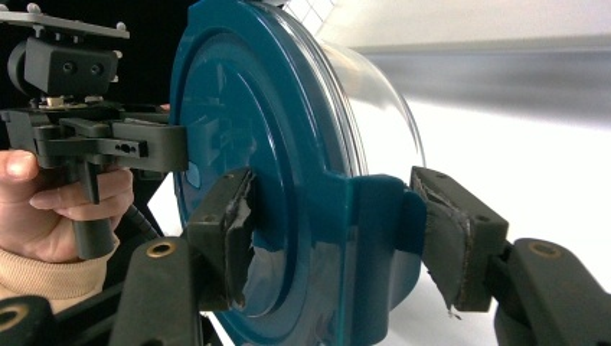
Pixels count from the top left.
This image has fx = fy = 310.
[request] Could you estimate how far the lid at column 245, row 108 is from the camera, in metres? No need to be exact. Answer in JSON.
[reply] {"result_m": 0.10}
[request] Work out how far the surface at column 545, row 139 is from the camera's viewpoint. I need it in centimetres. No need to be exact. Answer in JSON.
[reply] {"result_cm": 18}
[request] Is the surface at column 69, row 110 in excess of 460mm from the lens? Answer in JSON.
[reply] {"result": false}
